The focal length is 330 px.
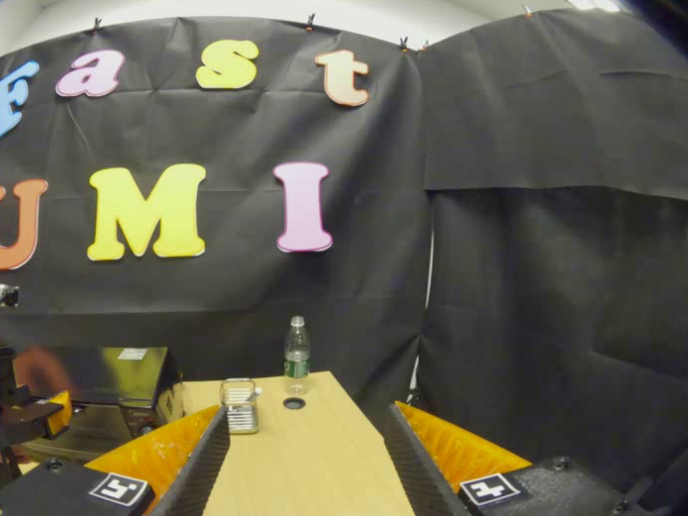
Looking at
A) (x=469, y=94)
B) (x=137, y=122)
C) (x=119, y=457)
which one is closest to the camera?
(x=119, y=457)

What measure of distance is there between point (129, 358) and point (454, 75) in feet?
4.447

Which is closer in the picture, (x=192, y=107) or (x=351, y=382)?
(x=192, y=107)

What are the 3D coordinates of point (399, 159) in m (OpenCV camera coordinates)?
(0.205, -0.400, 1.085)

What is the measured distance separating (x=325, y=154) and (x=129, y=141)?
61.2cm

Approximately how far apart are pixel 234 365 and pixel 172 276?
0.354 m

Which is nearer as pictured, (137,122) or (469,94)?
(137,122)

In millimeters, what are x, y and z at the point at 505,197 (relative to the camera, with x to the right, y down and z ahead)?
(476, -209, 836)

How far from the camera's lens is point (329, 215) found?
3.210 ft

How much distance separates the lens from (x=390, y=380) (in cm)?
111.8

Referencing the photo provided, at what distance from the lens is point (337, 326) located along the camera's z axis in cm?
100.2

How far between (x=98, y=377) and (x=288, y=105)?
0.993m

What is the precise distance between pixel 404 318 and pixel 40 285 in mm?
1223

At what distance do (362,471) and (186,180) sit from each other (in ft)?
2.988

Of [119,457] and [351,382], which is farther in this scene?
[351,382]

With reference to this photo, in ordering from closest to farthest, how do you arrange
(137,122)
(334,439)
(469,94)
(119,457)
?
(119,457), (334,439), (137,122), (469,94)

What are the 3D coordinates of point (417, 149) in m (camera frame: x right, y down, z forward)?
(0.283, -0.465, 1.114)

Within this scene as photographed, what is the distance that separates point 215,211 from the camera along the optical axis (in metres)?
0.847

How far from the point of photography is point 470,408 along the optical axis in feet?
2.843

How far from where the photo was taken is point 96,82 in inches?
24.16

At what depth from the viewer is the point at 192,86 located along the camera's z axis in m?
0.781

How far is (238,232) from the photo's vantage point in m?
0.873

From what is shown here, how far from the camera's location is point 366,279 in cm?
104.3
